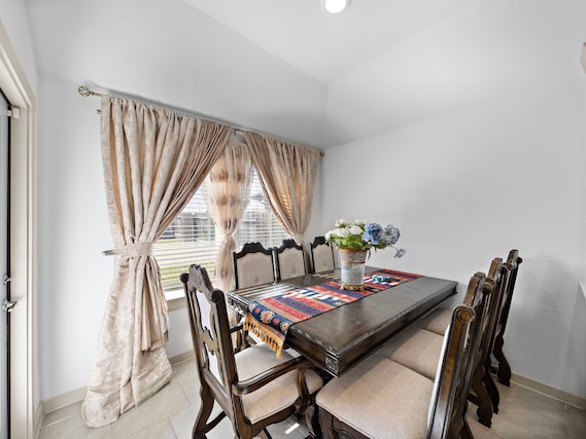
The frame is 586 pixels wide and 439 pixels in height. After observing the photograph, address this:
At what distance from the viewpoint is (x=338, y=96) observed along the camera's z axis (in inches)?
105

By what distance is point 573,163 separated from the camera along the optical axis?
172 centimetres

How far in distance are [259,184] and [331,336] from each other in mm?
2230

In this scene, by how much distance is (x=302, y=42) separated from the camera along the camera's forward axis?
1.96 metres

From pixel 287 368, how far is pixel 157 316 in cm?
140

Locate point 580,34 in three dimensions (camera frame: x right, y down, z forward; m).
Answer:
(1.94, -1.25, 1.54)

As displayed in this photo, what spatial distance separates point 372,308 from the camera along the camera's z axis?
1.49 m

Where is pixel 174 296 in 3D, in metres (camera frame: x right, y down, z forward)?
(-1.15, 0.76, 2.31)

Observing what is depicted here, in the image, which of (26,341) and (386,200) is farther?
(386,200)

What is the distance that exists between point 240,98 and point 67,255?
199cm

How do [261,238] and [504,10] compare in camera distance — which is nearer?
[504,10]

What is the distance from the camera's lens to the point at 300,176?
3.29 m

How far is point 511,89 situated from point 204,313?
114 inches

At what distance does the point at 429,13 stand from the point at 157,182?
2486 millimetres

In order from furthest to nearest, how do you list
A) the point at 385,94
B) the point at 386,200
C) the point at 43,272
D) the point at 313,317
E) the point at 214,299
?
the point at 386,200 → the point at 385,94 → the point at 43,272 → the point at 313,317 → the point at 214,299

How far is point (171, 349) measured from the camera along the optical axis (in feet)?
7.43

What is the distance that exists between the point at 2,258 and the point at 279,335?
163cm

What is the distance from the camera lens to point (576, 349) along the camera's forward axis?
1.71m

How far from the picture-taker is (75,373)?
1.83m

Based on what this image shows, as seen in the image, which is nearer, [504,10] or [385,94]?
[504,10]

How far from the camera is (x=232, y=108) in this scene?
244cm

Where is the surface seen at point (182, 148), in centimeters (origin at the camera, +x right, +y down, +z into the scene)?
(-101, -65, 218)

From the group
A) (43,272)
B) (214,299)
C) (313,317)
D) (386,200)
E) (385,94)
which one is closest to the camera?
(214,299)
